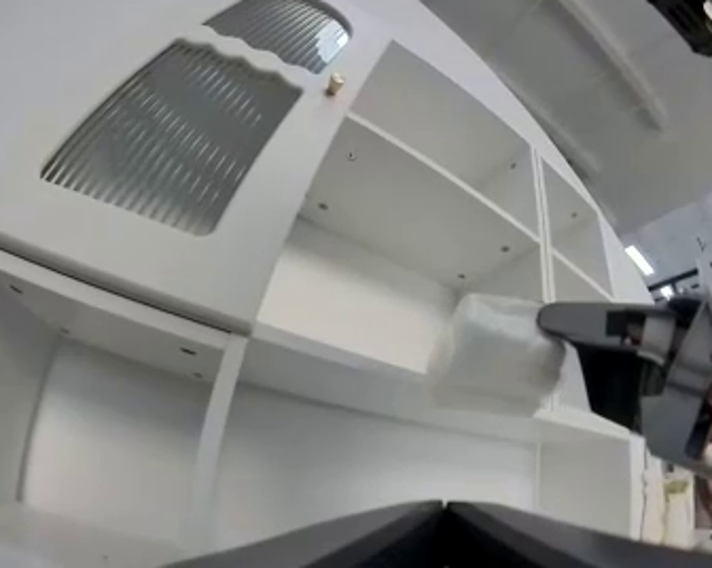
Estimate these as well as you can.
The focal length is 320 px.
What is the Euclidean distance between the pack at (501,348) and the spot at (325,475) in mm? A rough figure will do. Number only. 375
how far apart the spot at (581,107) and the spot at (316,310)
Report lengths in mm. A rough figure will do. Number only. 5345
Going by depth from the camera, is the pack at (501,348) the nearer one relative to the spot at (325,475)? yes
